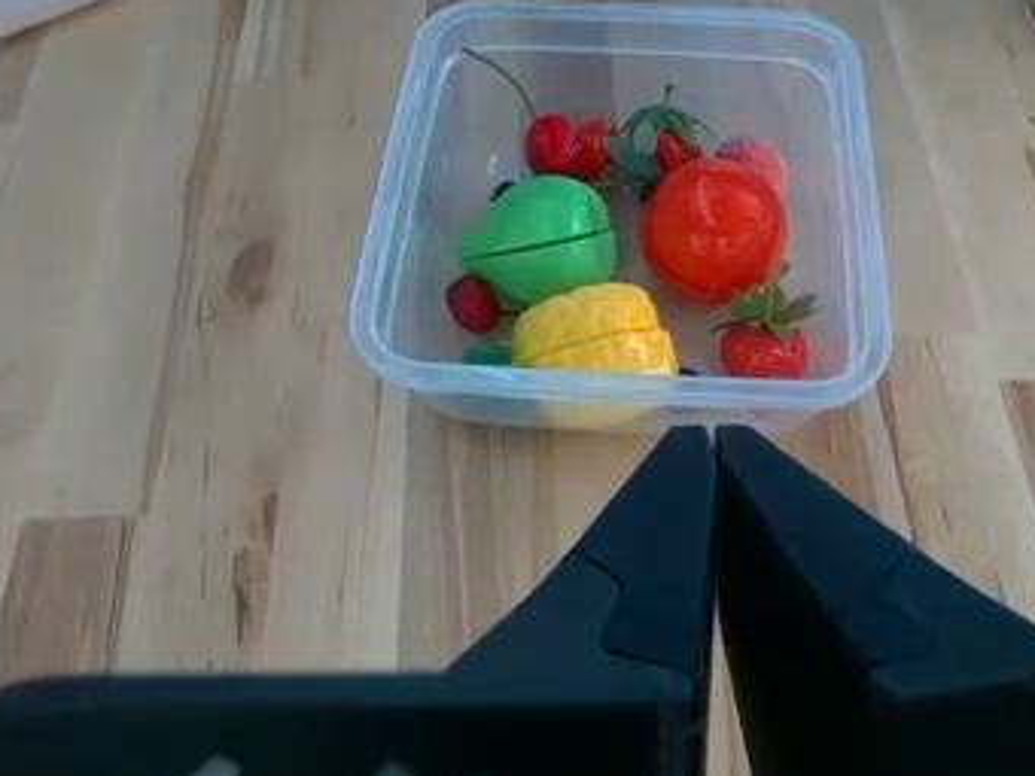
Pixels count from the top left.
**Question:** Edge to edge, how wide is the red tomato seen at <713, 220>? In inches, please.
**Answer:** 2.1 inches

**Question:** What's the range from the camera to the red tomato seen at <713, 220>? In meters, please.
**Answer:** 0.362 meters

